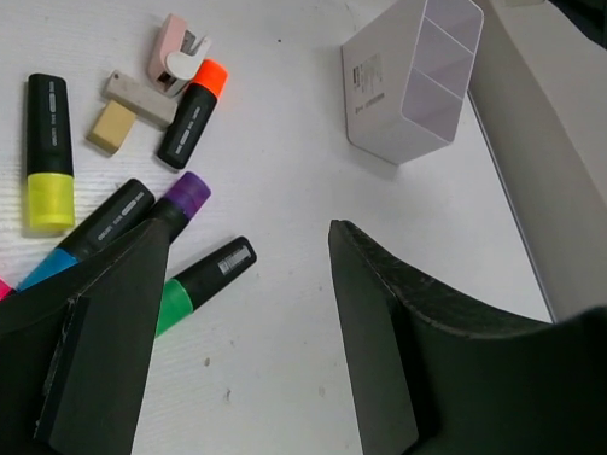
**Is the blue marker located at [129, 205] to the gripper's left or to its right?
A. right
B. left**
B

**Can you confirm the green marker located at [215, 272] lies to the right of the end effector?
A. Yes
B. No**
B

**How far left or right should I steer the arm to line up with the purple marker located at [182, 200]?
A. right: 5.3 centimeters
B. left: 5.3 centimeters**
B

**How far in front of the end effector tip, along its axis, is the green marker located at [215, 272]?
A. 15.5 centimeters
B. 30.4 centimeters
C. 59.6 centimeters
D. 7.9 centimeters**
D

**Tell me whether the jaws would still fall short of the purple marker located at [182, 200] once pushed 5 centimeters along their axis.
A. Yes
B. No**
A

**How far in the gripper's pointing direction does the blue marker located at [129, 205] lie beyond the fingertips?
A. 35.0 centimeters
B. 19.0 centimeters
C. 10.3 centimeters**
C

